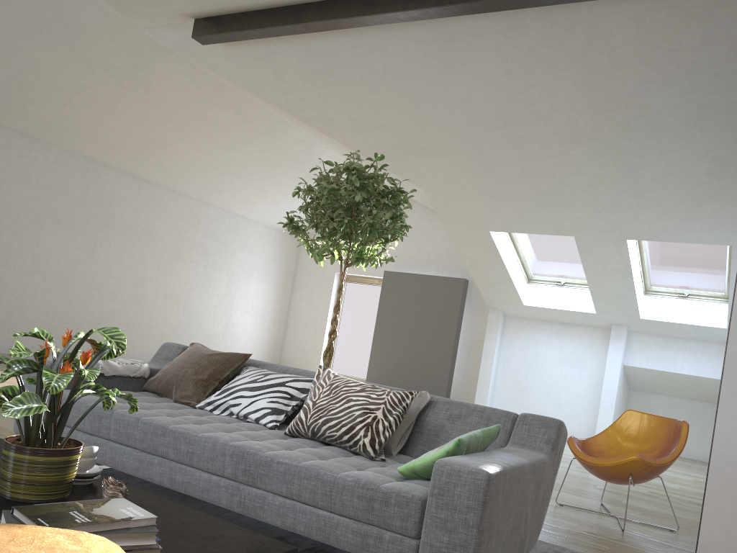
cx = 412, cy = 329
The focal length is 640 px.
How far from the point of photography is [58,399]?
179 centimetres

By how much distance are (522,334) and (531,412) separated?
1.18 m

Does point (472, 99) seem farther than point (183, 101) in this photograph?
No

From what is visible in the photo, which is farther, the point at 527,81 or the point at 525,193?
the point at 525,193

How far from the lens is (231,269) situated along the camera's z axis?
11.4 metres

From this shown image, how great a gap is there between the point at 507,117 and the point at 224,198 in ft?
20.2

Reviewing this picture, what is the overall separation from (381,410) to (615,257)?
5.47m

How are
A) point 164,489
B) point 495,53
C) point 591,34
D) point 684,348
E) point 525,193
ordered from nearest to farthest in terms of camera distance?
1. point 164,489
2. point 591,34
3. point 495,53
4. point 525,193
5. point 684,348

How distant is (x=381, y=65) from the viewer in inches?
233

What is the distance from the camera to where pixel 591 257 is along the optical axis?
25.0 ft

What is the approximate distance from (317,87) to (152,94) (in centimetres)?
248

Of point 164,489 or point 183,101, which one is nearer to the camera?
point 164,489

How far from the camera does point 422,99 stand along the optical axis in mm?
6127

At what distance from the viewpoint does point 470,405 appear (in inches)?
118

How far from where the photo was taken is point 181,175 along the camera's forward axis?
9.66 metres

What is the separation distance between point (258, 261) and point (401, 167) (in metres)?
5.50

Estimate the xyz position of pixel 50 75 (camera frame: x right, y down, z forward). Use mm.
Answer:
(-3994, -2796, 7048)

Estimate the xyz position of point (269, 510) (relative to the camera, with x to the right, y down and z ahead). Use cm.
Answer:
(-54, 68, 242)

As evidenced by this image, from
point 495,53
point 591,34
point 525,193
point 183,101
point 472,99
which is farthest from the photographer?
point 183,101

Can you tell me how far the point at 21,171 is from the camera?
803 centimetres

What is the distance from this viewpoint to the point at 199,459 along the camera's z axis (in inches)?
103

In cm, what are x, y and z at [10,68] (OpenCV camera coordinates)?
(-430, -279, 682)

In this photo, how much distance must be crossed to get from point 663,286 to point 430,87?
170 inches
